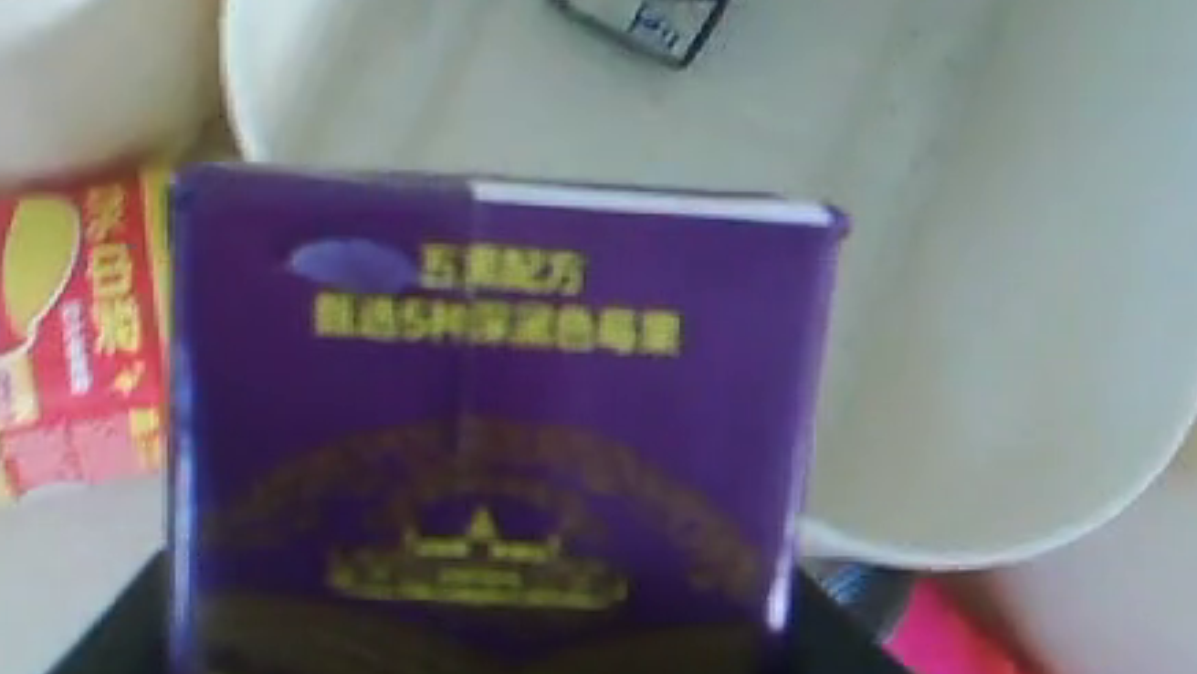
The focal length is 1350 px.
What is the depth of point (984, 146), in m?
0.361
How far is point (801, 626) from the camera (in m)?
0.096
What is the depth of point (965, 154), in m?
0.370
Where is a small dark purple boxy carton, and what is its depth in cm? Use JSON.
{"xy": [494, 450], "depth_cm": 8.8}
